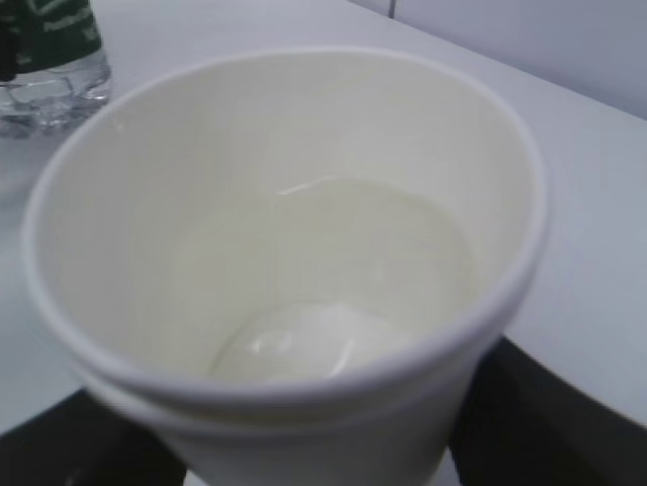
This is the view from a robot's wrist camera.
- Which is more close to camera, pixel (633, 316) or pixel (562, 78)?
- That would be pixel (633, 316).
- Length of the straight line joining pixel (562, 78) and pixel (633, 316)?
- Looks like 23.4 centimeters.
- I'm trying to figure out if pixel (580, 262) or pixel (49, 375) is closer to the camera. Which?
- Pixel (49, 375) is closest.
